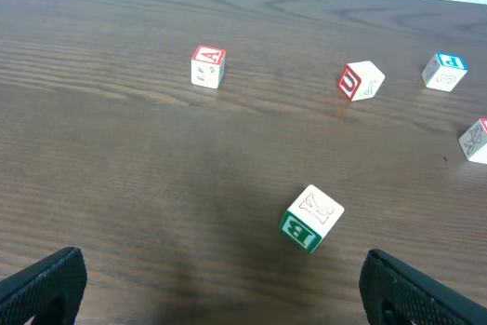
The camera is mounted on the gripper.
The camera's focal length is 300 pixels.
nearer to lens (the green-edged cube / the white-and-red block at (361, 78)): The green-edged cube
the green-edged cube length: 4.0 cm
Euclidean distance the green-edged cube at (314, 212) to the white-and-red block at (361, 78): 17.8 cm
width of the green-edged cube in scene: 2.8 cm
